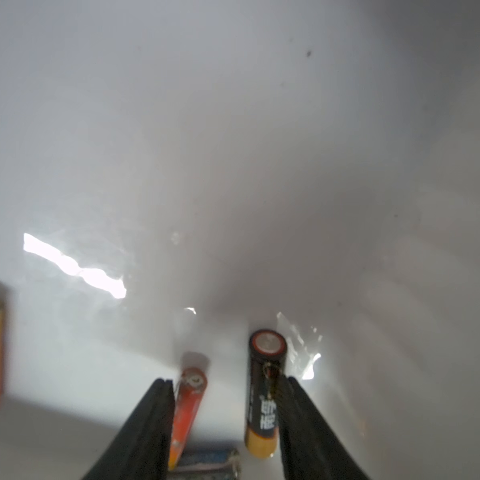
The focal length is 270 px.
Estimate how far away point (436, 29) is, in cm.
6.9
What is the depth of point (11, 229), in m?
0.079
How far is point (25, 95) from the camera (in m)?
0.066
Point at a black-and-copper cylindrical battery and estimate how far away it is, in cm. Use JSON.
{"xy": [267, 342], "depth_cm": 9.8}
